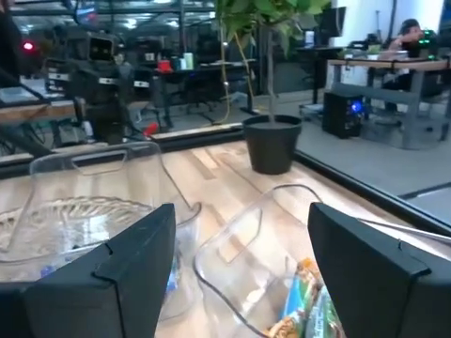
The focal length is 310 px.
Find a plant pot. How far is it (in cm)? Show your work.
Location: (271, 139)
Opposite edges: (247, 145), (295, 145)
Span in pixels = 295 − 247 = 48 px
True span ≈ 9.2 cm
Distance = focal length × true span / span in pixels = 310 × 9.2 / 48 = 59.4 cm
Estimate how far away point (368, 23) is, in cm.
392.3
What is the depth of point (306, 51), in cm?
423.1
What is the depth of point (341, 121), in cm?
350.4
